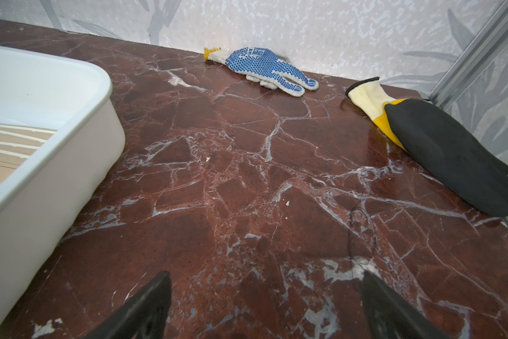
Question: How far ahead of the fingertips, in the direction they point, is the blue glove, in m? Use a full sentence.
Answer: Looking down the gripper's axis, the fingertips are behind the blue glove by 0.31 meters.

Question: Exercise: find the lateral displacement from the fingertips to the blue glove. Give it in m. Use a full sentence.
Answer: To be in line with the blue glove, the fingertips should slide 0.02 meters left.

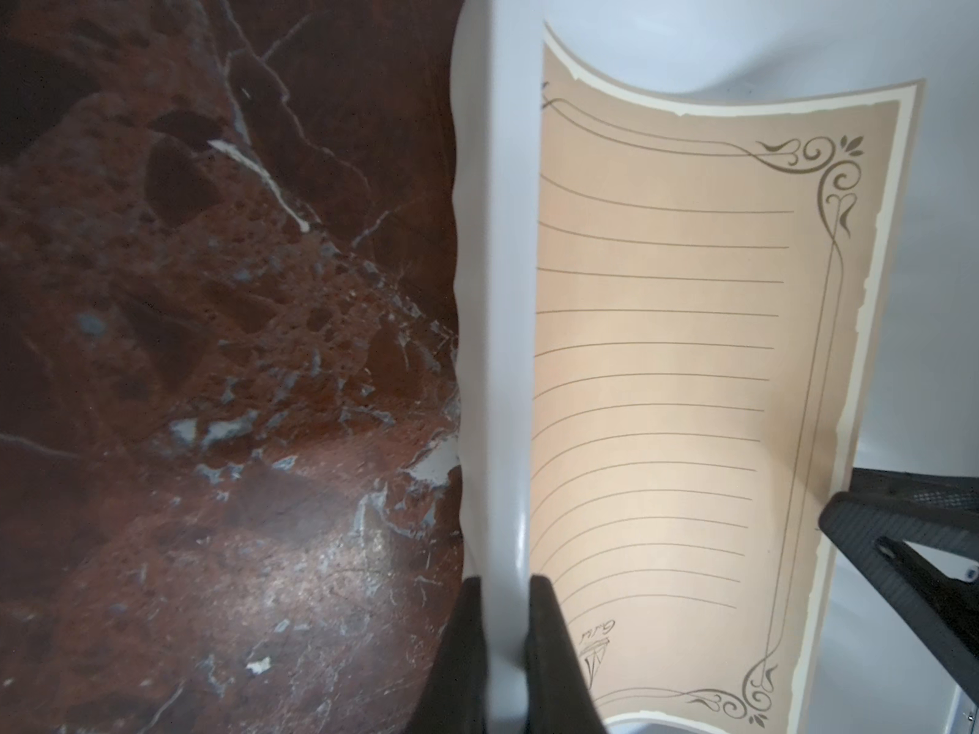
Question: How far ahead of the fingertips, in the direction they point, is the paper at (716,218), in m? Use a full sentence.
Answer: Looking down the gripper's axis, the fingertips are behind the paper at (716,218) by 0.10 meters.

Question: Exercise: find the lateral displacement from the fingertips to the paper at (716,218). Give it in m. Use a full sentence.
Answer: To be in line with the paper at (716,218), the fingertips should slide 0.08 meters right.

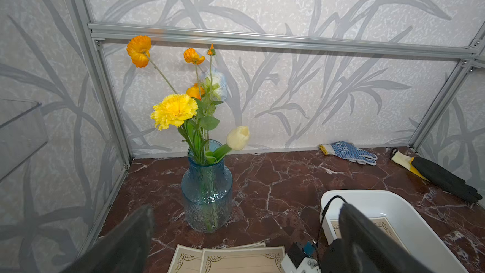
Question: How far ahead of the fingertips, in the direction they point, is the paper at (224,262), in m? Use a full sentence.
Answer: Looking down the gripper's axis, the fingertips are behind the paper at (224,262) by 0.16 meters.

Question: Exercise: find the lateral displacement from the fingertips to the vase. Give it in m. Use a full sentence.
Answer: To be in line with the vase, the fingertips should slide 0.08 meters left.

